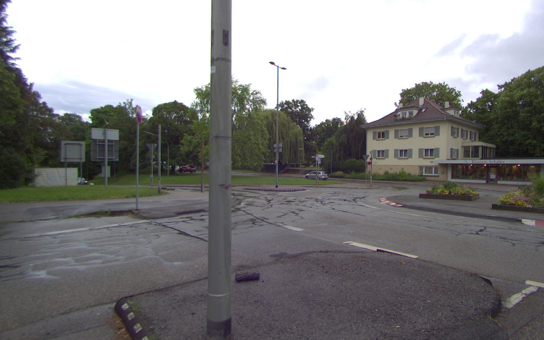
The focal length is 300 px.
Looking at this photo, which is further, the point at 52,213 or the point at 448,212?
the point at 448,212

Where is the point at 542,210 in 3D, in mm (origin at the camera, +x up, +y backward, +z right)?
(-1393, -10612, 9633)

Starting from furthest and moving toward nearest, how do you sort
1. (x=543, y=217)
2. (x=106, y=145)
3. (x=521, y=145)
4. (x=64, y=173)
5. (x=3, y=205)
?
(x=521, y=145) > (x=64, y=173) > (x=106, y=145) > (x=3, y=205) > (x=543, y=217)

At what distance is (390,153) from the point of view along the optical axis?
50.6 metres

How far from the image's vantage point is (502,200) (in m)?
11.7

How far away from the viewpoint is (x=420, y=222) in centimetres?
872

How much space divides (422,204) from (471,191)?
560cm

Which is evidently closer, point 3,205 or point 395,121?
point 3,205

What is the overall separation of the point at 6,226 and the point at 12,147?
696 inches

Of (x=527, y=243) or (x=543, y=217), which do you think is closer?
(x=527, y=243)

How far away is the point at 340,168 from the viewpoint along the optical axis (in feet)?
189

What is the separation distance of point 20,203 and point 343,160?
5145cm

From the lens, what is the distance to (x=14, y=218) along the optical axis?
8.69 m

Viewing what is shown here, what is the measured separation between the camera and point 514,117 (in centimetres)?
4870

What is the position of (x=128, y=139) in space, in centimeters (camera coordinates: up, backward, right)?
(653, -6667, -3142)

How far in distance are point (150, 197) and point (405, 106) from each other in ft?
154

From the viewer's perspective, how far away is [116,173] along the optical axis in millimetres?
69066

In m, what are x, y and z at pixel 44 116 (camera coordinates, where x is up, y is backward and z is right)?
(9.38, -56.13, -42.01)

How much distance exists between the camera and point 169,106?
2357 inches

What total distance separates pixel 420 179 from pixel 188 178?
34302 mm

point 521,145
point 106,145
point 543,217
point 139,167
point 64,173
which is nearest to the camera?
point 543,217

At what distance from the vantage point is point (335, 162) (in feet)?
190

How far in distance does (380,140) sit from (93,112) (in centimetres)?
6719
